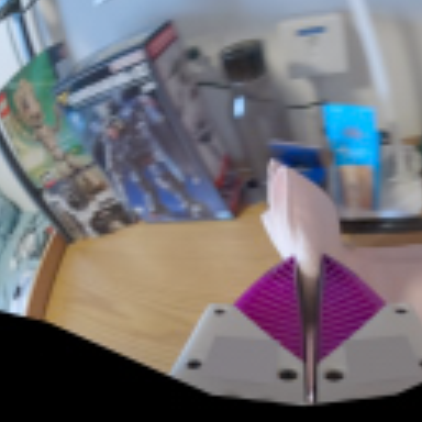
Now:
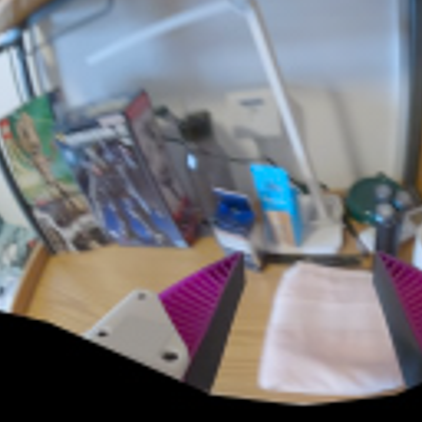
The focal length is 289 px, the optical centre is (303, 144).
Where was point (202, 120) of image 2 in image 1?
[253, 50]
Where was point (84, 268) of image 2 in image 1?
[107, 255]
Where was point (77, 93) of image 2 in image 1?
[84, 46]
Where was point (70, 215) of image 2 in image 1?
[85, 194]
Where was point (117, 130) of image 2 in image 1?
[134, 73]
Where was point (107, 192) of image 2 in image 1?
[126, 160]
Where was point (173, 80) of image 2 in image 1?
[204, 15]
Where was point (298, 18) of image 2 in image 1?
out of view
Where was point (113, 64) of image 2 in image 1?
[128, 5]
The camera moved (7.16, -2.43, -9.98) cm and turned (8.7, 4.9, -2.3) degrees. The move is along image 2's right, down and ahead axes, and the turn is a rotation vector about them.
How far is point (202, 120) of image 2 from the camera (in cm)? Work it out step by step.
In image 1: (253, 50)
Lens distortion: too large to triangulate
Depth by eye ≈ 41.0 cm
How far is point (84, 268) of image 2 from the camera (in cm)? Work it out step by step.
In image 1: (107, 255)
Lens distortion: too large to triangulate
Depth by eye ≈ 44.8 cm
